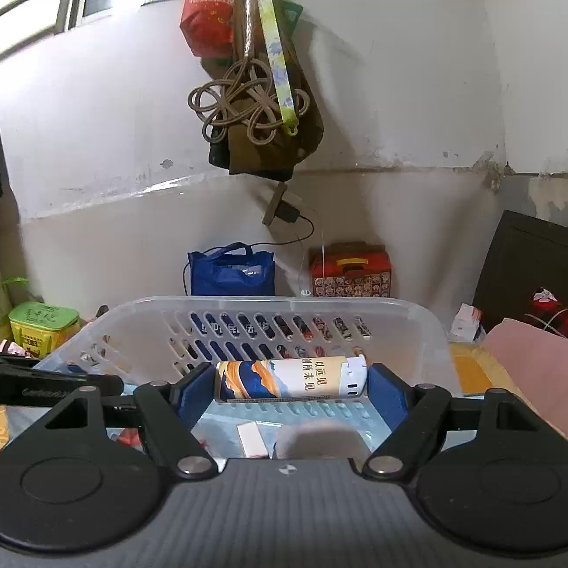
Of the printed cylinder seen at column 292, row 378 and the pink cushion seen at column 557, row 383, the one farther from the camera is the pink cushion.
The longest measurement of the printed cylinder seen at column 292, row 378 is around 6.0 cm.
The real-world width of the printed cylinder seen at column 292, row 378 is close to 1.6 cm.
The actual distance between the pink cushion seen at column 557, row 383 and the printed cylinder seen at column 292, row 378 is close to 70.5 cm.
